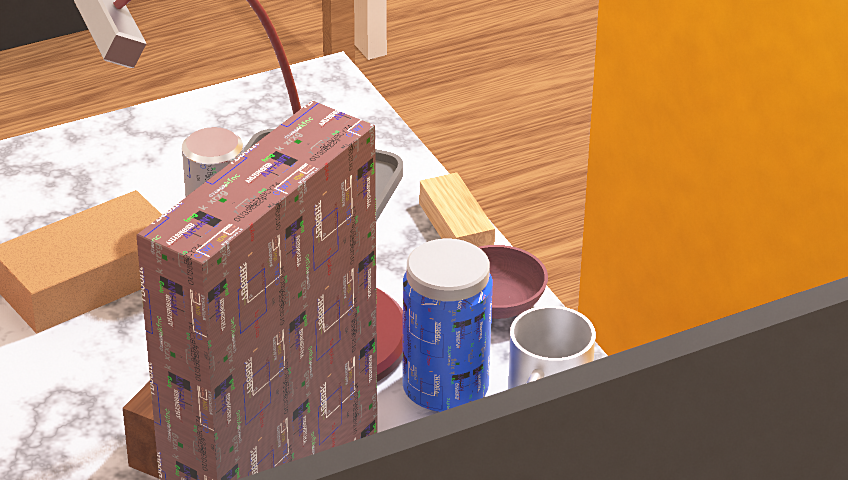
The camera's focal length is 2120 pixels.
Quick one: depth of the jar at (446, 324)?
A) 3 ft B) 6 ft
B
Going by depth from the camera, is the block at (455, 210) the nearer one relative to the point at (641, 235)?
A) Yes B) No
A
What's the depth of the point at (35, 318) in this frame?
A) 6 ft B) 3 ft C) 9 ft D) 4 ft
A
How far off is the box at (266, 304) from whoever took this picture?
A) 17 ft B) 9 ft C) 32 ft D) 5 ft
D
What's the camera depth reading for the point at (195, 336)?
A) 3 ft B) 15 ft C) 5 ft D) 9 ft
C
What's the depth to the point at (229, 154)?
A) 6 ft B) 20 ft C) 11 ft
A
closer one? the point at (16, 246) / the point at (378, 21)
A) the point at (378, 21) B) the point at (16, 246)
B
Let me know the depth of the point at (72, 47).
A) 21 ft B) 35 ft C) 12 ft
C
